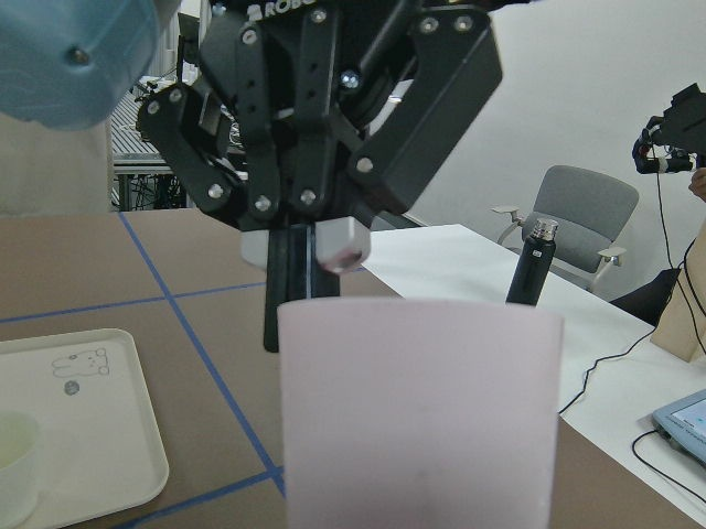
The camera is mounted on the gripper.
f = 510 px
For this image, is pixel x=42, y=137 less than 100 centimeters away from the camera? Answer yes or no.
no
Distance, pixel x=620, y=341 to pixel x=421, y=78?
roughly 120.6 centimeters
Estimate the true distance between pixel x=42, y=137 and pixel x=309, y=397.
roughly 168.8 centimeters
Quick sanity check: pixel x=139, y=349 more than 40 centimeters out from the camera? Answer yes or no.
yes
